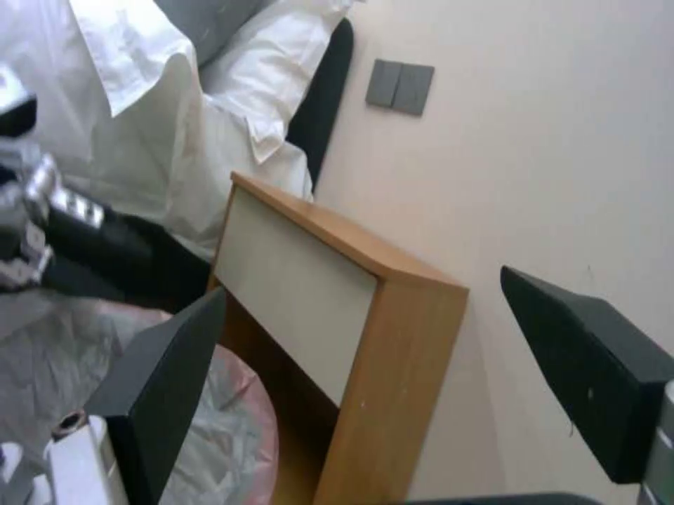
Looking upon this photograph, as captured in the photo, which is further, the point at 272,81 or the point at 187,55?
the point at 272,81

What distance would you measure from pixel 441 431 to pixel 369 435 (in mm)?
252

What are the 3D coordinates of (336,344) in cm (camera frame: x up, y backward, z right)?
(-9.5, -48.5, 0.0)

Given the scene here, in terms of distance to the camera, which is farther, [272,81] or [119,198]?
[272,81]

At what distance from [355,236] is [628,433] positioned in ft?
1.769

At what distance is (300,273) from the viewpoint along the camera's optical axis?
539 millimetres

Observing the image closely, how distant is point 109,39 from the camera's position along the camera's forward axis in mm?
459

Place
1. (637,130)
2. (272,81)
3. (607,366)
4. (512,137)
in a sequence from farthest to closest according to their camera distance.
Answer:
(272,81) > (512,137) > (637,130) > (607,366)

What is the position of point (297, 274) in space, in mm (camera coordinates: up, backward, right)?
(-24, -544, -62)

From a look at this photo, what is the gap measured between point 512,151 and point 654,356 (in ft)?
2.206

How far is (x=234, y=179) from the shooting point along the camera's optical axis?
651 millimetres

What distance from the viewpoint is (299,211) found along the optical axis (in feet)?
1.826

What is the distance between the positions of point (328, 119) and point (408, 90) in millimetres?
237

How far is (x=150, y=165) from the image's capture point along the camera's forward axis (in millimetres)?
564

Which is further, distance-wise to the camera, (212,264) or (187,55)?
(212,264)

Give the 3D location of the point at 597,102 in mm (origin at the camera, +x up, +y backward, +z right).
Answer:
(198, -585, 452)

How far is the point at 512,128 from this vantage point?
2.202ft

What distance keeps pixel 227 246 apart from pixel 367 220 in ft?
1.172

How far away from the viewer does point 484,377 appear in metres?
0.662

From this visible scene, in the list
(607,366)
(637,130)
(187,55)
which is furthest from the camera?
(637,130)

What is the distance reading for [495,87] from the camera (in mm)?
697

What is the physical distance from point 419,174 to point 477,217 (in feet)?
0.513

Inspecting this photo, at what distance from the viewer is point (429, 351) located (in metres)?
0.614
